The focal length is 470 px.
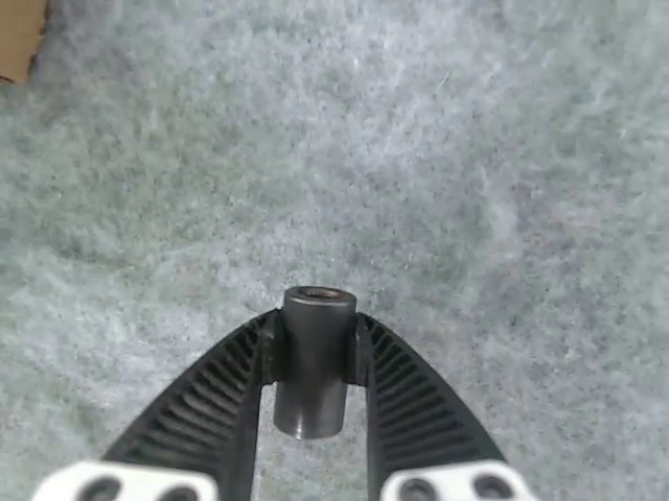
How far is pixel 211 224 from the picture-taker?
0.15 meters

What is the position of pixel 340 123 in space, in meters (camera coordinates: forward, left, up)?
(0.143, 0.002, 0.039)

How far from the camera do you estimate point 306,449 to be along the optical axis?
0.508 ft

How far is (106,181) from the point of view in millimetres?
144

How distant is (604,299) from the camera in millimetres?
149

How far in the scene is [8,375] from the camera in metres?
0.15

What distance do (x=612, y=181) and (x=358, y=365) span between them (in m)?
0.10

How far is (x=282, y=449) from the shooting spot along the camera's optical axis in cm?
15.5

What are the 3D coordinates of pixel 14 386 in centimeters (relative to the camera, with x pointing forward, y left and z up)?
(15.2, 10.7, -4.4)

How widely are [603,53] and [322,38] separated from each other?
83 millimetres

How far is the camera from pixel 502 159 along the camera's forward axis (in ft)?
0.47

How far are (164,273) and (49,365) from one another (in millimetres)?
48

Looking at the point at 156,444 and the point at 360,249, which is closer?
the point at 156,444

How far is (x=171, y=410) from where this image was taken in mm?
90

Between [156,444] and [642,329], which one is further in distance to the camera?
[642,329]

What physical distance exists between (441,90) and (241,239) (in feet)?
0.25

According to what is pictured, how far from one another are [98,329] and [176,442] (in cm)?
8.3

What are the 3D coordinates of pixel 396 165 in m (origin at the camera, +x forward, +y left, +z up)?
(0.144, -0.016, 0.026)

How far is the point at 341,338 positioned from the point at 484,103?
3.23 inches

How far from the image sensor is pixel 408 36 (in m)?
0.14

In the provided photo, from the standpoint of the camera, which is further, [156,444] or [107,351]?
[107,351]
